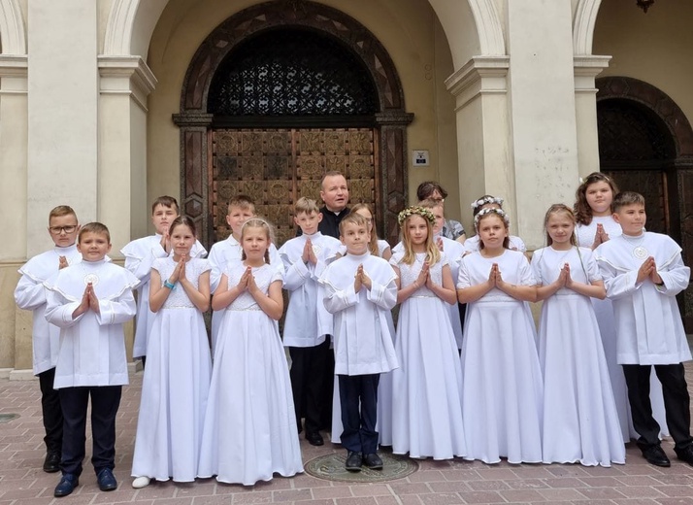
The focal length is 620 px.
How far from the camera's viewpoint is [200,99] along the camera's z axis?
9539 millimetres

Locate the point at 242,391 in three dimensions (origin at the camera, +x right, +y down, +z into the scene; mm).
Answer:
(-660, 881, 3914)

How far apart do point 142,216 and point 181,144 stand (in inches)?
79.9

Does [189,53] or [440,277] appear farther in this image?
[189,53]

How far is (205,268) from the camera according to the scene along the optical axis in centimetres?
420

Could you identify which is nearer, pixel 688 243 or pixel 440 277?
pixel 440 277

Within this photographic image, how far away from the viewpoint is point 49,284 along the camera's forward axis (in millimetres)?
4031

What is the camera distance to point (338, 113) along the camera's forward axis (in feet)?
32.7

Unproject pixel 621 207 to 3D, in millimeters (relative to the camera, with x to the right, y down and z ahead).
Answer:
(1988, -326, 4473)

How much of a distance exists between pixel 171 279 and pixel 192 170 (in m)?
5.84

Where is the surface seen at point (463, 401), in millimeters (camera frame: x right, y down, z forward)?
(831, 1059, 4398)

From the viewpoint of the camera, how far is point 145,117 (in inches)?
324

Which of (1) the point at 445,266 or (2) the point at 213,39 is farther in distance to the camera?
(2) the point at 213,39

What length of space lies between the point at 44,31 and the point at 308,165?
13.4 ft

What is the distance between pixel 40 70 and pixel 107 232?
4.05 m

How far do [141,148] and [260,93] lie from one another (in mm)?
2646

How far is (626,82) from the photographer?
10219 mm

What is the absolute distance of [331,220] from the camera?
5.41 meters

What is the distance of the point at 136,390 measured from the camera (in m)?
6.75

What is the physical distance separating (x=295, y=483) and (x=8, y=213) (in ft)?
17.1

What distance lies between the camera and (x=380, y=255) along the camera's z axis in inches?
191
